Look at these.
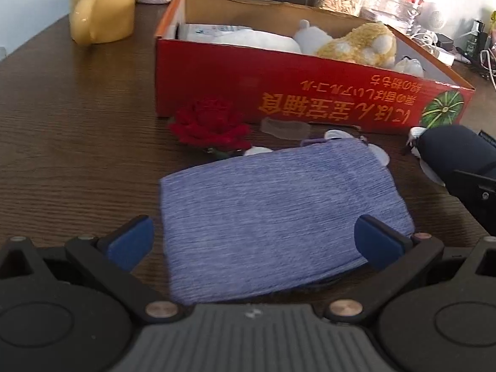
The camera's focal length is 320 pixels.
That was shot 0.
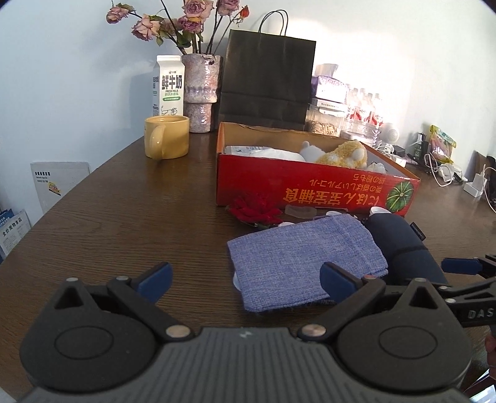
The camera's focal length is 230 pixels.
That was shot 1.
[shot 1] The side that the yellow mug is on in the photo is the left.
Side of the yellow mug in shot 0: left.
